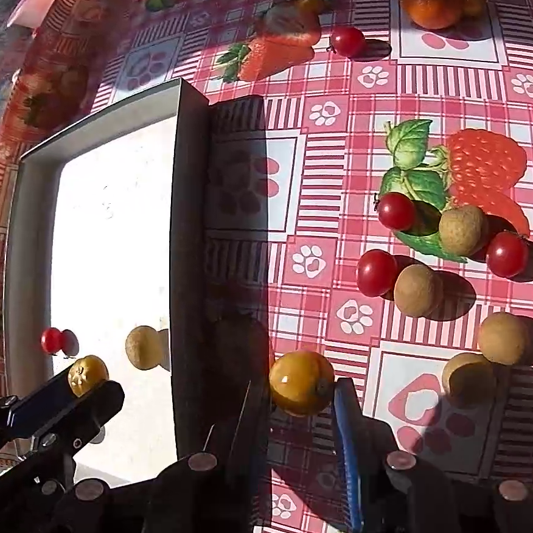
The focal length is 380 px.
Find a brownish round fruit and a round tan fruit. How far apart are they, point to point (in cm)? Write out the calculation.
Brownish round fruit: pixel (417, 291), depth ≈ 16.7 cm
Round tan fruit: pixel (502, 335), depth ≈ 15.2 cm
Offset in the image plane ≈ 4.3 cm
Depth offset = 16.7 - 15.2 = 1.5 cm
Straight-line distance = √(offset in the image plane² + depth offset²) = √(4.3² + 1.5²) = 4.6 cm
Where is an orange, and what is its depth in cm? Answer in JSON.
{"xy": [434, 5], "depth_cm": 16.3}
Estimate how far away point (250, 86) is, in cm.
22.9
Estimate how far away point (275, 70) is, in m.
0.224
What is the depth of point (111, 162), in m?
0.264
